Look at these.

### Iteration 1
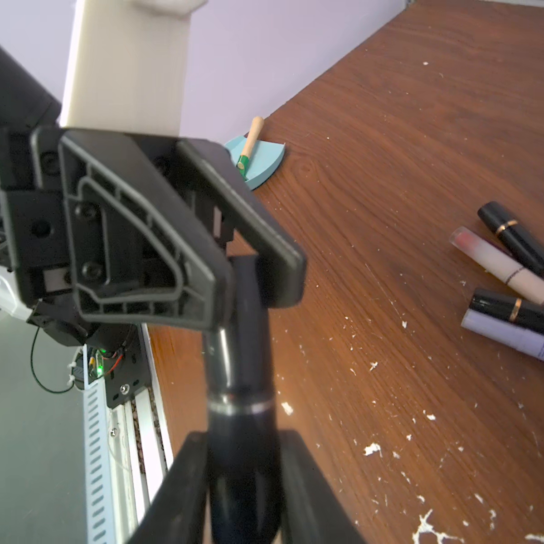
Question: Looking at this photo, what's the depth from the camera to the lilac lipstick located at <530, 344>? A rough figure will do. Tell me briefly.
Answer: It's roughly 24 cm from the lens.


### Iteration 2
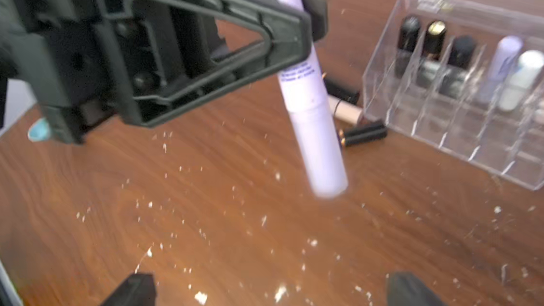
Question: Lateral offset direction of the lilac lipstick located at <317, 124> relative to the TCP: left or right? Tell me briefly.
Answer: From what I can see, right.

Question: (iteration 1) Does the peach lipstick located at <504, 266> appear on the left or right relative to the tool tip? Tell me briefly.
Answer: Right, judging by the image.

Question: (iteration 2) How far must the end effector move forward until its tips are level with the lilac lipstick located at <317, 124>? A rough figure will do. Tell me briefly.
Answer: 6 cm ahead.

